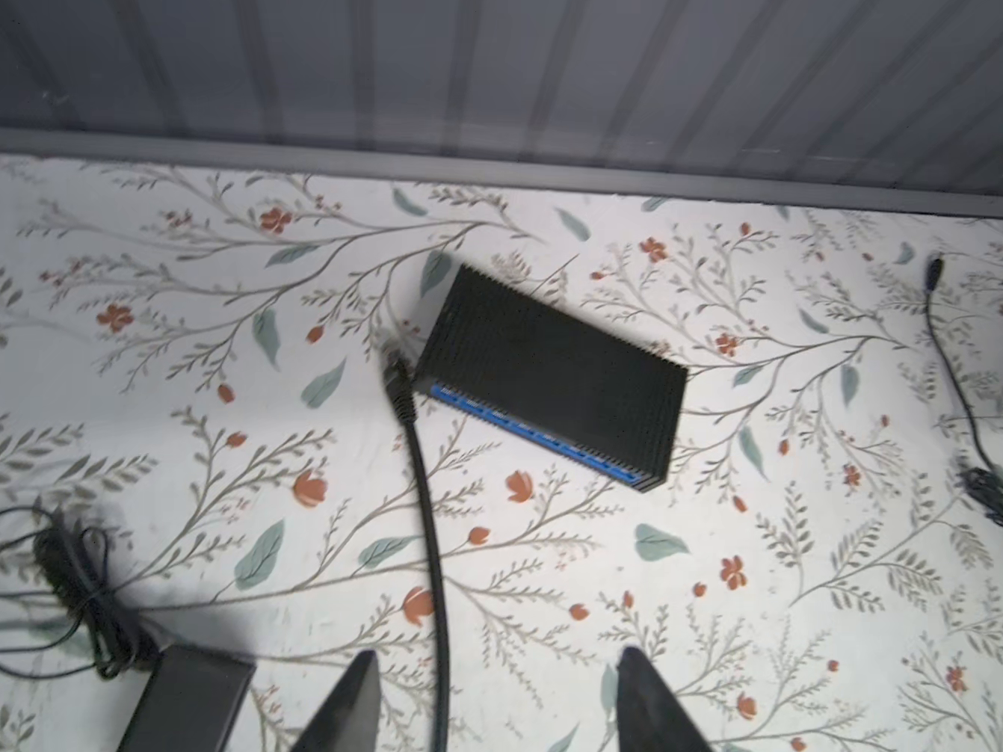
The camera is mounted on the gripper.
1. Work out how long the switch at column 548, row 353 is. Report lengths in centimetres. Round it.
14 centimetres
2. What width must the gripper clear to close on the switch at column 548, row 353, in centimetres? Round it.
7 centimetres
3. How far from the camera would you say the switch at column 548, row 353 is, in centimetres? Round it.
27 centimetres
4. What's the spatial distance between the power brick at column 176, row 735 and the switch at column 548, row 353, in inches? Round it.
9 inches
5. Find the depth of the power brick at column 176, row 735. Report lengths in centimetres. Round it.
19 centimetres
